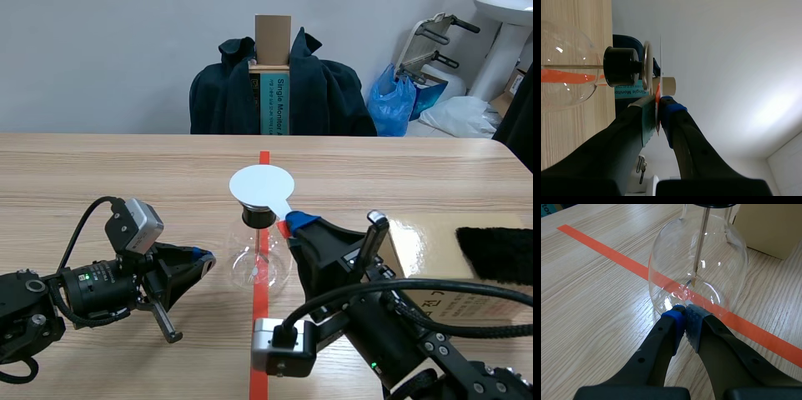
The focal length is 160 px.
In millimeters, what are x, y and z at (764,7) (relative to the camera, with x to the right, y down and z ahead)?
(458, -451, 794)

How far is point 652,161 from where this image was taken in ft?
8.211

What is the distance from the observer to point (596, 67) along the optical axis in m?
0.144

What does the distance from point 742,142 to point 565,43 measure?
7.055ft

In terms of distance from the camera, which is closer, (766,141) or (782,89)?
(782,89)

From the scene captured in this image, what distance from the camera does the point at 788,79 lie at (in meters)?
1.168

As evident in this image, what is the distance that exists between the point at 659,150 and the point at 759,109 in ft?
4.477

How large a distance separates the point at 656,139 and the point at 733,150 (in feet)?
3.623

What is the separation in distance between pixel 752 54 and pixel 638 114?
108.0cm

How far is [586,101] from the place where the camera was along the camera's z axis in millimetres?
332

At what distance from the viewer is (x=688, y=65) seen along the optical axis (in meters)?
1.067

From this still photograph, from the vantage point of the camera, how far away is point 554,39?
163 mm

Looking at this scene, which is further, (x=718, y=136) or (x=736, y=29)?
(x=718, y=136)

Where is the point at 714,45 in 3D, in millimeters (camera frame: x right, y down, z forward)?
(245, -306, 954)

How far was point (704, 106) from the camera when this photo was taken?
55.88 inches

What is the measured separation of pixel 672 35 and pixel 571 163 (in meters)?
0.923

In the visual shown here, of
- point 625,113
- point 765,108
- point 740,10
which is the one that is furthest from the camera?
point 765,108

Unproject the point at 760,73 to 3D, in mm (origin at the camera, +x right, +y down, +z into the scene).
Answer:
(613, -168, 1121)

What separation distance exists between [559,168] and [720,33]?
0.969 metres

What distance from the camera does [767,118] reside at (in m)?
1.570

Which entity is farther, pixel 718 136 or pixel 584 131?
pixel 718 136

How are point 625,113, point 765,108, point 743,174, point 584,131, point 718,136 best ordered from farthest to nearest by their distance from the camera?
point 743,174
point 718,136
point 765,108
point 584,131
point 625,113

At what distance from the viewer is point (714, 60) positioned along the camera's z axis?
1036 mm
